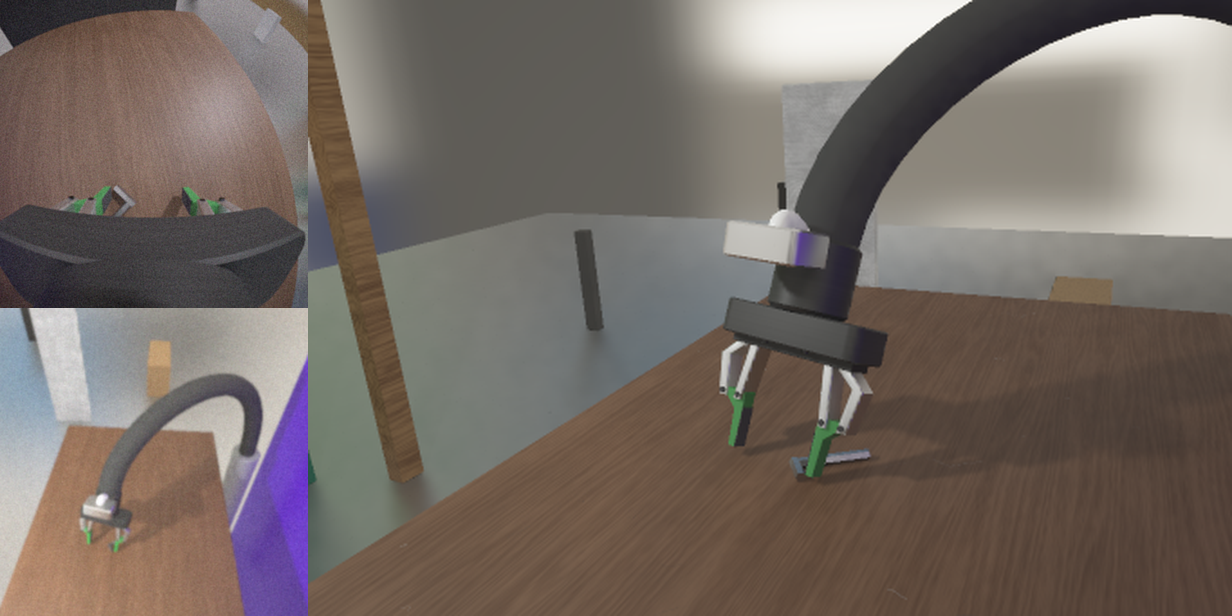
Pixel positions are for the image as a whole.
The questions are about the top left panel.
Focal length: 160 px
Prompt: Which is more close to camera, the hex key @ column 126, row 198 or the spot at pixel column 110, row 35?
Response: That would be the hex key @ column 126, row 198.

Prompt: The spot at pixel column 100, row 35 — depth, in cm?
Response: Depth: 20.5 cm.

Prompt: Report the depth value at the spot at pixel column 247, row 111. [cm]
Response: The camera is 18.0 cm from the spot at pixel column 247, row 111.

Prompt: If you stretched a string from the hex key @ column 126, row 198 straight to the spot at pixel column 100, row 35, how long would it be, in cm?
Response: About 26.1 cm apart.

Prompt: the spot at pixel column 45, row 11 further from lens than the spot at pixel column 83, row 163
True or false?
Response: True.

Prompt: Depth ordering question: the spot at pixel column 100, row 139 in front of the spot at pixel column 39, row 68 relative to the camera? True or false?
Response: True.

Prompt: how far the spot at pixel column 100, row 139 from the spot at pixel column 247, row 111
[cm]
Response: Straight line: 18.6 cm.

Prompt: How far off is the spot at pixel column 110, row 35 from the spot at pixel column 83, row 163, in cm?
Response: Around 21.8 cm.

